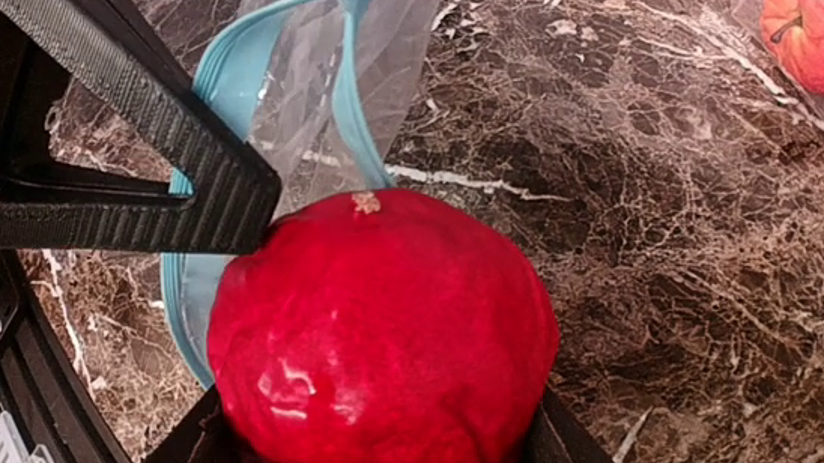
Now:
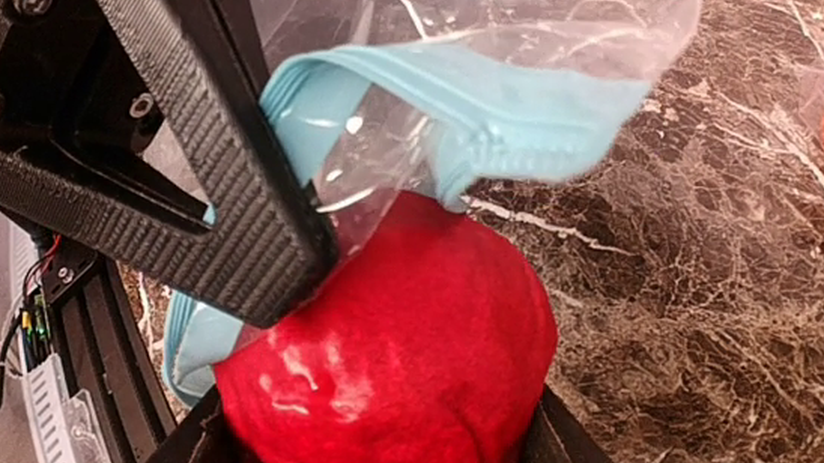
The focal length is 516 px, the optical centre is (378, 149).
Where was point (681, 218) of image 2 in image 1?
[619, 150]
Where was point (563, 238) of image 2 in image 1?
[490, 193]
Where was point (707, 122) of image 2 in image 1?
[630, 36]
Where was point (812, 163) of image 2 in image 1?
[754, 65]
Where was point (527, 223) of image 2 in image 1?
[447, 183]
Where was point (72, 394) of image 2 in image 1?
[31, 451]
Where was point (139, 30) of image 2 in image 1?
moved
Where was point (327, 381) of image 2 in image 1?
moved
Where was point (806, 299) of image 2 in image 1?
[773, 220]
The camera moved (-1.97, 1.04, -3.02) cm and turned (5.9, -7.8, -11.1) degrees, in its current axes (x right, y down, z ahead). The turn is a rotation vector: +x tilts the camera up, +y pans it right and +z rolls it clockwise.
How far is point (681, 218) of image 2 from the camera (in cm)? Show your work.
In image 1: (619, 150)
Lens distortion: too large to triangulate
Depth by eye: about 22.7 cm
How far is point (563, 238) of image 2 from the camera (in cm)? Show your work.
In image 1: (490, 193)
Lens distortion: too large to triangulate
Depth by eye: about 24.9 cm
